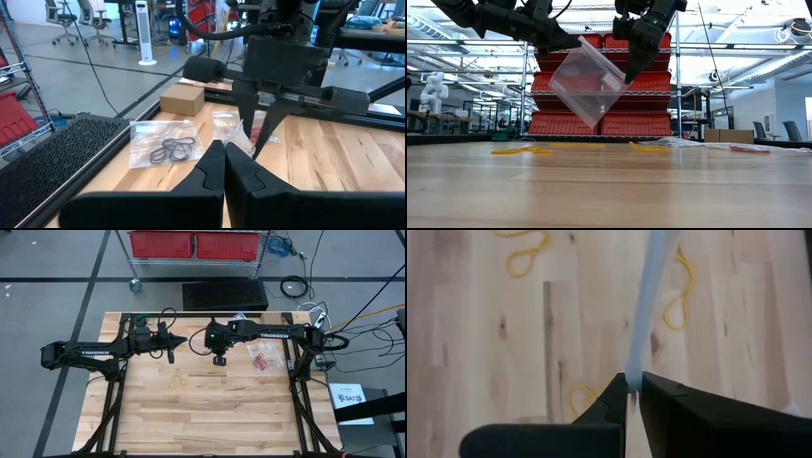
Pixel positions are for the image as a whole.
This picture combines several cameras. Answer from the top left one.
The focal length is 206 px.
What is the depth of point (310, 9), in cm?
19.4
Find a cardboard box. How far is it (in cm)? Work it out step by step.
Pixel: (182, 97)
Edge pixels: (161, 95), (204, 102)
Size in the image = √((204 − 161)² + (102 − 95)²) = 44 px
Physical size ≈ 13.4 cm
Depth = focal length × physical size ÷ size in the image = 206 × 13.4 ÷ 44 = 62.7 cm
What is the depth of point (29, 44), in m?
4.35
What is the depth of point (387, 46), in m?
0.79
